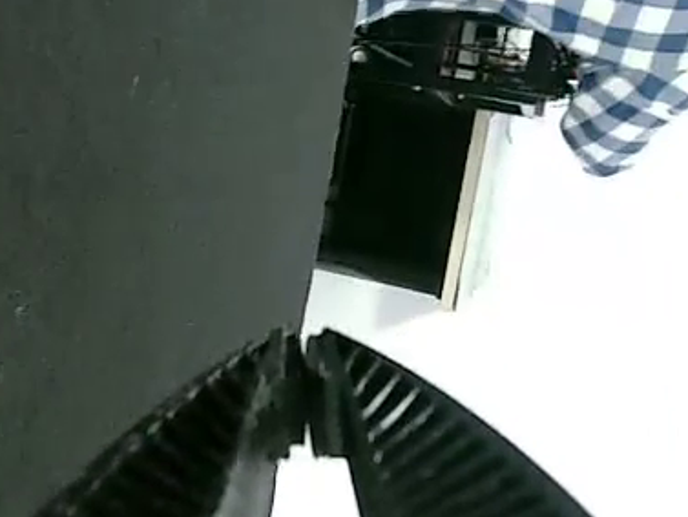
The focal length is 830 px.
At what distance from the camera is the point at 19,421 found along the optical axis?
272 mm

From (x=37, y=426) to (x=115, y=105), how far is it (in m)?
0.112

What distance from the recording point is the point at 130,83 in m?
0.296

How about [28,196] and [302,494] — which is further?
[302,494]

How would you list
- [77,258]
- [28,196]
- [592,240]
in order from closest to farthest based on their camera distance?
[28,196] < [77,258] < [592,240]

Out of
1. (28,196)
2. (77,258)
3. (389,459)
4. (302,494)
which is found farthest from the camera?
(302,494)

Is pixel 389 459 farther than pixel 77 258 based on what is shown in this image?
No

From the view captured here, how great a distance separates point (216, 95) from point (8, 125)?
0.153m

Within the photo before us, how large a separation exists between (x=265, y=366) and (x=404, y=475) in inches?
1.24

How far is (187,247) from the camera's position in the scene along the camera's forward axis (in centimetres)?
38.1

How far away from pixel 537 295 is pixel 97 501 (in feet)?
4.716

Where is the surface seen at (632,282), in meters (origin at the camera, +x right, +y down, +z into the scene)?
(0.509, 0.042, 1.453)

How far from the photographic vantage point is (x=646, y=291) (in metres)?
1.444

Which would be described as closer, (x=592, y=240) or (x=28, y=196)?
(x=28, y=196)

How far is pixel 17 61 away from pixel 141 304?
0.135 meters

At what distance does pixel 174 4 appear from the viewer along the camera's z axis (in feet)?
1.042

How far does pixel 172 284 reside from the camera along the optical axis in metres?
0.373

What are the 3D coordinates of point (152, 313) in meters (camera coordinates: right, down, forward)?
(-0.082, 0.023, 0.359)

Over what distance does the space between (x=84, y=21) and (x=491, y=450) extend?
0.210 metres

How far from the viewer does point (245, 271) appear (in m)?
0.471

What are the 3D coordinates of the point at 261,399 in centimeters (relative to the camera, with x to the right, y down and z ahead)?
(-1.1, 1.9, 11.4)

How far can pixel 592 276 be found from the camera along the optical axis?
1469mm

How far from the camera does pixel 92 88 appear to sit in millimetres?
272
